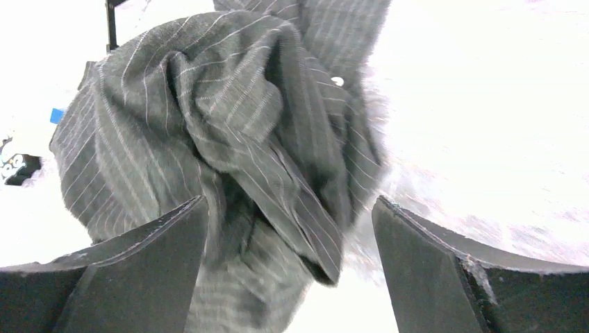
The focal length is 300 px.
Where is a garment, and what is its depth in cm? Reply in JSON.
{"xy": [211, 114], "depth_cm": 18.2}
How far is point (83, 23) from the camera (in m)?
0.445
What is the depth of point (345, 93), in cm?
25.0
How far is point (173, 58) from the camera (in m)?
0.175
